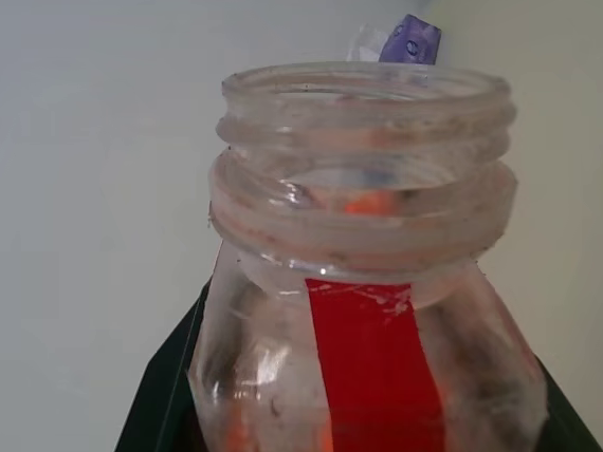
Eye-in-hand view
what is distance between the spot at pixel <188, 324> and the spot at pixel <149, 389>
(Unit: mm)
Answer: 13
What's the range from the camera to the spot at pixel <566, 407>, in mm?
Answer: 74
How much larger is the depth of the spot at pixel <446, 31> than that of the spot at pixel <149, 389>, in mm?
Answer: 556
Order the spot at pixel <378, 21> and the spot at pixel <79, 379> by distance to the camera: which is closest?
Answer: spot at pixel <79, 379>
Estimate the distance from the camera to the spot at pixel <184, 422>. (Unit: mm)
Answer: 61
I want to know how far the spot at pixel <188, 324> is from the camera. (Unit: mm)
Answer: 75
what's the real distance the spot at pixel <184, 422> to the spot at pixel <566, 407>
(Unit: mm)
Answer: 66
